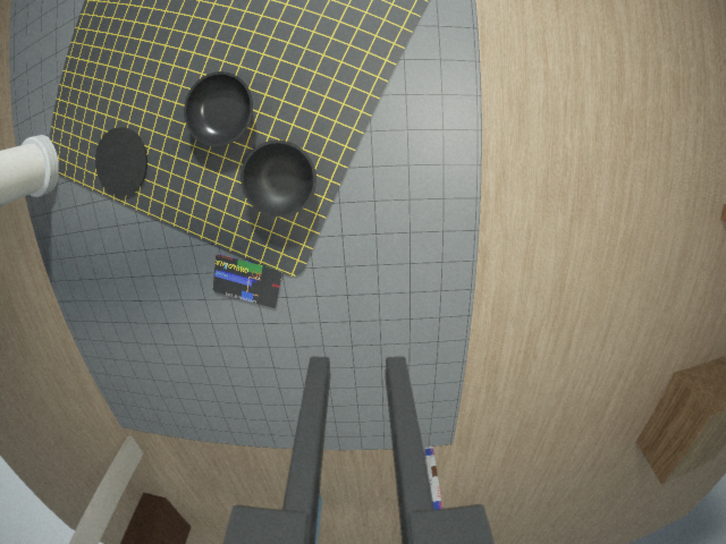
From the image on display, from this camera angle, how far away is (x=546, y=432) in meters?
1.48

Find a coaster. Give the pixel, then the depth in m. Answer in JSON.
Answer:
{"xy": [121, 161], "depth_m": 0.351}

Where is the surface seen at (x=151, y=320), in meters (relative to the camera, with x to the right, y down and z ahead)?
(-0.310, 0.071, 0.452)

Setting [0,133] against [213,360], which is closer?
[213,360]

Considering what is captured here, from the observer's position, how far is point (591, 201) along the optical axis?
1007 millimetres

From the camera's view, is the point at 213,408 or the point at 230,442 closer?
the point at 213,408

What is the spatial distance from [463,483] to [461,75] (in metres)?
1.96

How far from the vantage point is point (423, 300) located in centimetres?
42.9

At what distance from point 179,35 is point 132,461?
2.15 metres

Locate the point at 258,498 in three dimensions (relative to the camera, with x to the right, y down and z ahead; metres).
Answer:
(-0.631, 1.360, 1.763)

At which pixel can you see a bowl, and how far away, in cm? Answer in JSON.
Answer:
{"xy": [278, 178], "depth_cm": 36.3}

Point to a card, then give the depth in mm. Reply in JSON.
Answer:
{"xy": [246, 280], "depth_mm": 418}

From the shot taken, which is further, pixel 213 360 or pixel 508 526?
pixel 508 526

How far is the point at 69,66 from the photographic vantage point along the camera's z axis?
0.29 meters

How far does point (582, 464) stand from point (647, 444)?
43.8 centimetres

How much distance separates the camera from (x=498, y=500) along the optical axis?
175.7cm

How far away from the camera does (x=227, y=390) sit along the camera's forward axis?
0.50 m

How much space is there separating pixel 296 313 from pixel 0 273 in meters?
1.98

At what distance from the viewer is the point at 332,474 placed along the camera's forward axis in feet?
5.27

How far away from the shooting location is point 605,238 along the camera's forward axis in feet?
3.48
